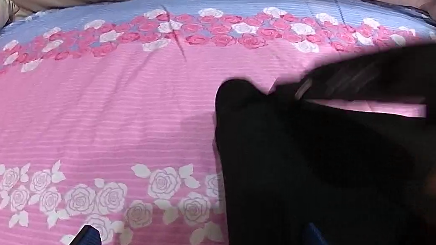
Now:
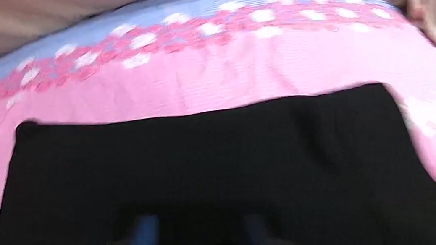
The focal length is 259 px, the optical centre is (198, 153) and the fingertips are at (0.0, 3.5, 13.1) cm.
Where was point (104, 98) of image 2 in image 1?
[289, 73]
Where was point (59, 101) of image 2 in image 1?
[230, 61]
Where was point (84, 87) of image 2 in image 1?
[256, 56]
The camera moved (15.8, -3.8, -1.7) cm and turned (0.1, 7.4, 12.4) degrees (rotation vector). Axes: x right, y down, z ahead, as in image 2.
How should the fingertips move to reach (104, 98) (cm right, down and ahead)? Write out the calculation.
Match in image 1: (289, 73)
Lens distortion: too large to triangulate
Depth: about 28.9 cm
Right of the camera: about -11.1 cm
Down from the camera: about -6.5 cm
Offset = (right, down, depth) - fingertips = (-11.1, -6.5, 28.9) - (0.0, 3.5, 13.1) = (-11.1, -10.0, 15.8) cm
Between the fingers? no
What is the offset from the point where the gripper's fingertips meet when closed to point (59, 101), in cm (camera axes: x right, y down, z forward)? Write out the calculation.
Match in image 1: (230, 61)
Lens distortion: too large to triangulate
Depth: about 29.6 cm
Right of the camera: about -17.9 cm
Down from the camera: about -6.7 cm
Offset = (right, down, depth) - fingertips = (-17.9, -6.7, 29.6) - (0.0, 3.5, 13.1) = (-17.9, -10.2, 16.5) cm
Between the fingers? no
